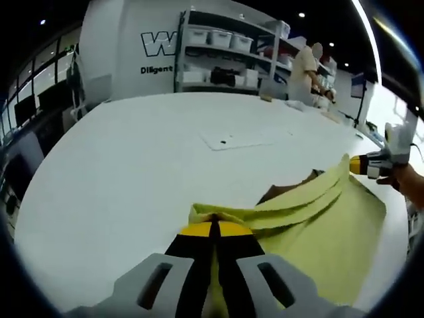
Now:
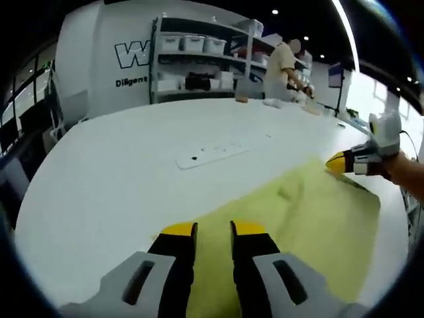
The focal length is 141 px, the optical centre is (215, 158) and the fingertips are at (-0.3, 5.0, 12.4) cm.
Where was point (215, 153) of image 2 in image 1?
[242, 140]
